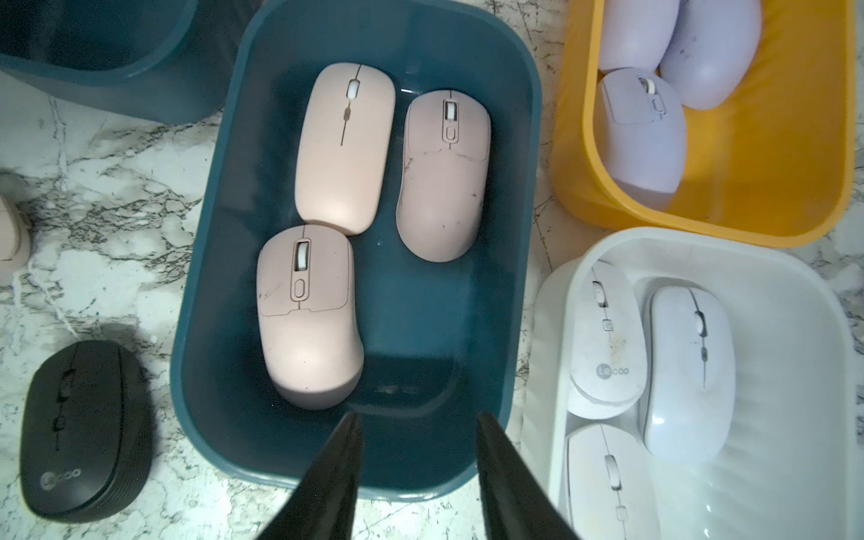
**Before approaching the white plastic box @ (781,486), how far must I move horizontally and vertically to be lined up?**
0.219 m right, then 0.109 m down.

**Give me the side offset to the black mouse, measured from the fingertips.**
0.191 m left.

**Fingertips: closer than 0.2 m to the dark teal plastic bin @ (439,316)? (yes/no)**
Yes.

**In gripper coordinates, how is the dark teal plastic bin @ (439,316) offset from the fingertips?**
0.010 m right, then 0.041 m down, then 0.117 m forward.

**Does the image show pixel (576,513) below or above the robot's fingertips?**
Below.

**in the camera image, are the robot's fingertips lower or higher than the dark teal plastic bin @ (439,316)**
Lower.

